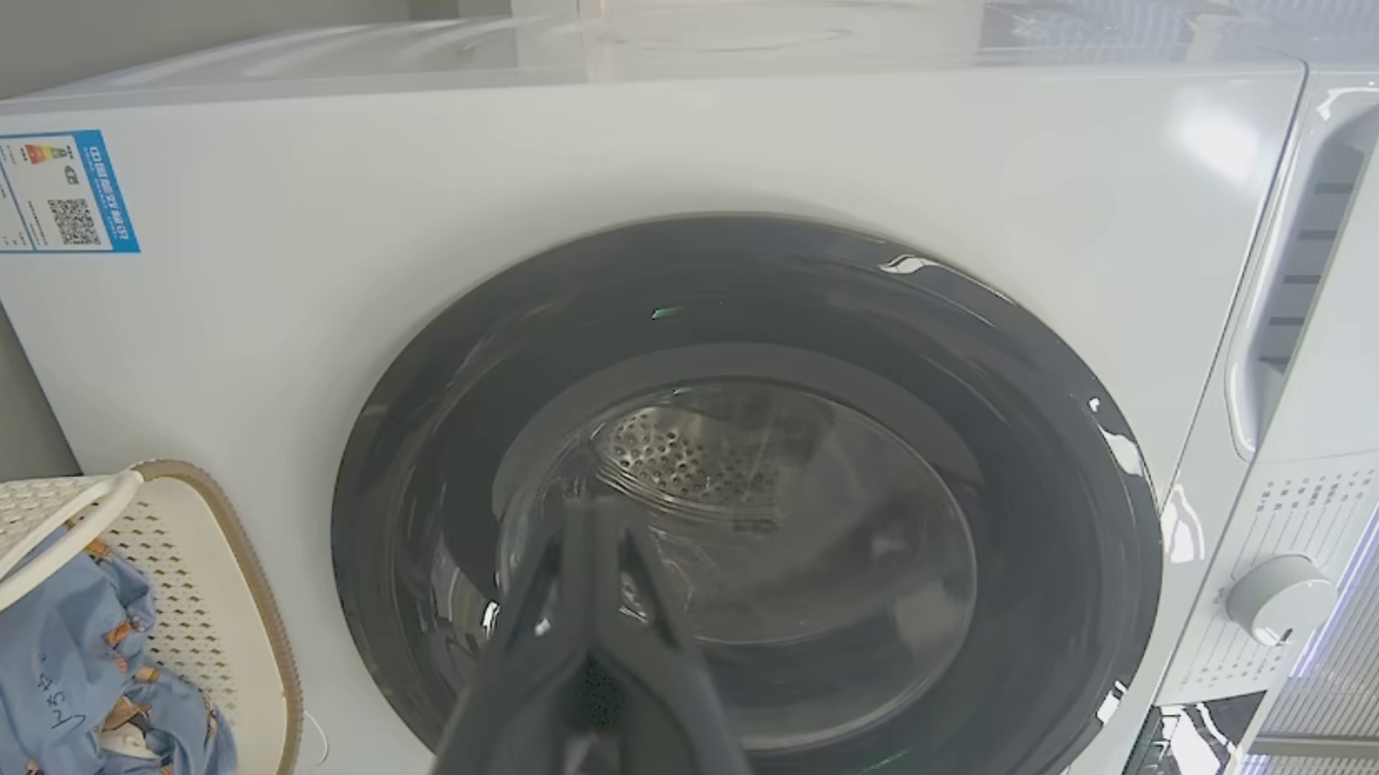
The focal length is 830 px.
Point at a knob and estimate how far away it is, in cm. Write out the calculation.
Pixel: (1279, 600)
Edge pixels: (1250, 633), (1317, 565)
Apparent size = √((1317 - 1250)² + (633 - 565)²) = 95 px
Actual size ≈ 5.2 cm
Depth = focal length · actual size / apparent size = 830 · 5.2 / 95 = 45.4 cm
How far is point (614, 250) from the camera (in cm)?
38.7
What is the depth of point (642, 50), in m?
0.459
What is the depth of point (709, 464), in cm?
51.1
